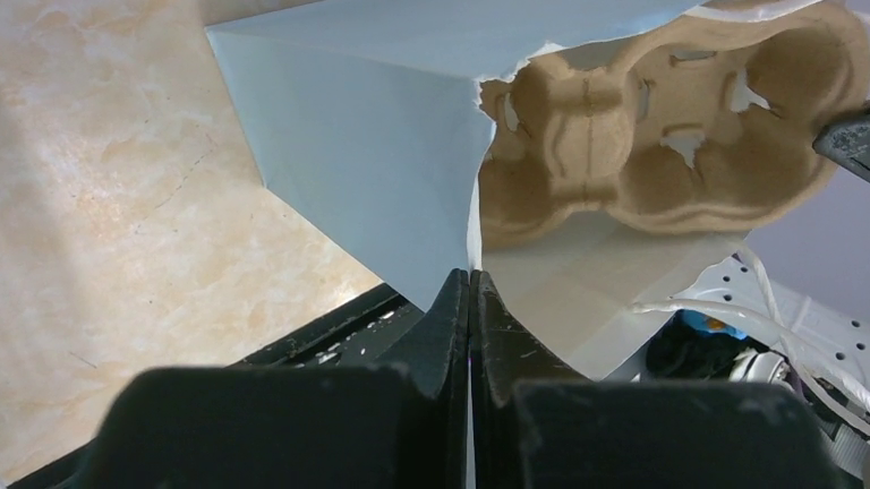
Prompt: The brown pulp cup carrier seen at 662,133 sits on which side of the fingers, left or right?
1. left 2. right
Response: 2

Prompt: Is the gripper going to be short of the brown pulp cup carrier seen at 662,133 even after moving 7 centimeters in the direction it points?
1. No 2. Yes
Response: 2

